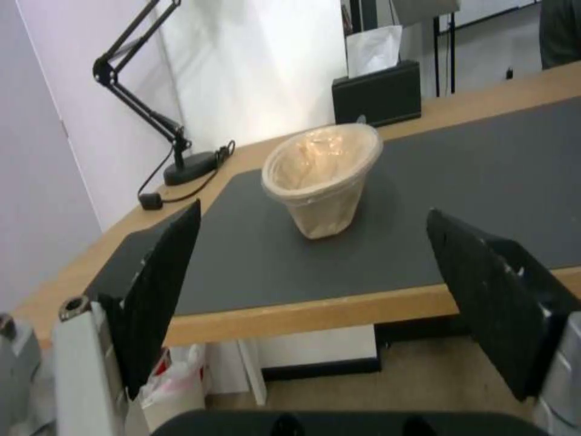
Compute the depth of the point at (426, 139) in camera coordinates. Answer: 54.3 cm.
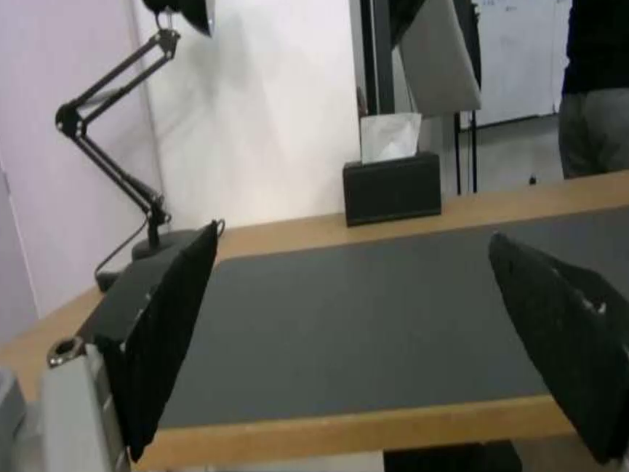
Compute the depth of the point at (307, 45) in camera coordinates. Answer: 85.3 cm.
